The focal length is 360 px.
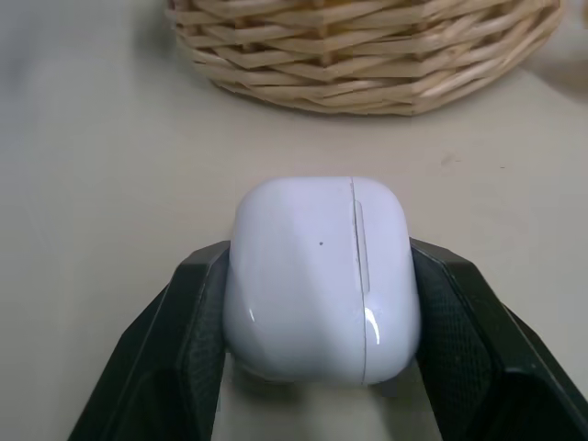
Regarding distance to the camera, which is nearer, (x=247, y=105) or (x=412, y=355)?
(x=412, y=355)

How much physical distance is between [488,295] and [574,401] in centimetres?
1.9

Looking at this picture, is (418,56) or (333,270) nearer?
(333,270)

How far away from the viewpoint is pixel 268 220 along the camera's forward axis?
0.087m

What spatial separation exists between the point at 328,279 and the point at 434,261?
0.022 m

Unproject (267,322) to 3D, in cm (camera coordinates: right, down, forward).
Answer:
(-0.4, 2.1, 7.3)

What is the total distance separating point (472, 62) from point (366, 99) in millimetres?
43

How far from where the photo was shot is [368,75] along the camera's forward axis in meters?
0.133

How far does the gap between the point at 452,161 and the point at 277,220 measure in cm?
8.8

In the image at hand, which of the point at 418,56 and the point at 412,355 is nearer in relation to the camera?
the point at 412,355

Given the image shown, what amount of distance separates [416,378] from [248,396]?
0.042m

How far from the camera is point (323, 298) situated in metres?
0.074

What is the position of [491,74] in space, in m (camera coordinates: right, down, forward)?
(0.082, -0.058, 0.145)

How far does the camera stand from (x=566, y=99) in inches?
6.02

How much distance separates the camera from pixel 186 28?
0.152 metres

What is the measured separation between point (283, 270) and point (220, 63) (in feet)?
0.369

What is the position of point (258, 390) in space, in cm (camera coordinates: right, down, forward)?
(-0.8, 4.3, 9.1)

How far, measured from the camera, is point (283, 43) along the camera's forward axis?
0.132 metres

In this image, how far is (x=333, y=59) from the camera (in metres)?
0.131

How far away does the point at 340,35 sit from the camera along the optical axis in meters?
0.124

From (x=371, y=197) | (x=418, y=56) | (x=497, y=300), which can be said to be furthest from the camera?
(x=418, y=56)

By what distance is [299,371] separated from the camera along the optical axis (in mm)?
73

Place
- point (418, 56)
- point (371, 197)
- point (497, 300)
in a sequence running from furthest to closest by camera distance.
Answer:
1. point (418, 56)
2. point (371, 197)
3. point (497, 300)
